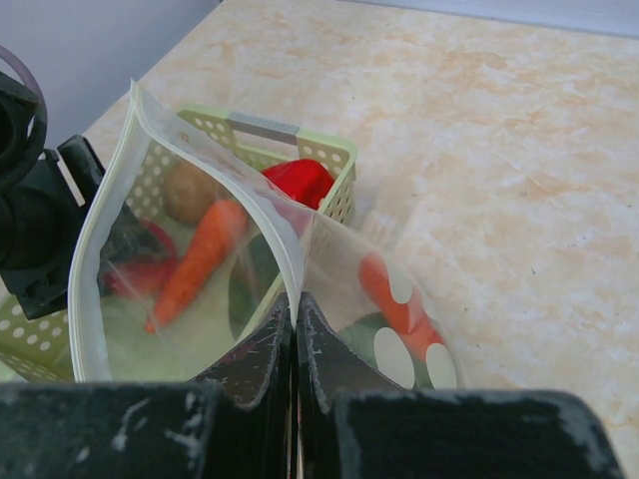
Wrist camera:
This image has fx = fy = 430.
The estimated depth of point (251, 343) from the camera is 9.7 cm.
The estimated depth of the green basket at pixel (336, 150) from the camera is 37.7 cm.
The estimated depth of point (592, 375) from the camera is 31.7 cm.
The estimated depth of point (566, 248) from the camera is 37.5 cm.
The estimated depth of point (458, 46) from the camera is 54.9 cm.
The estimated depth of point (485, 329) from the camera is 34.9 cm.
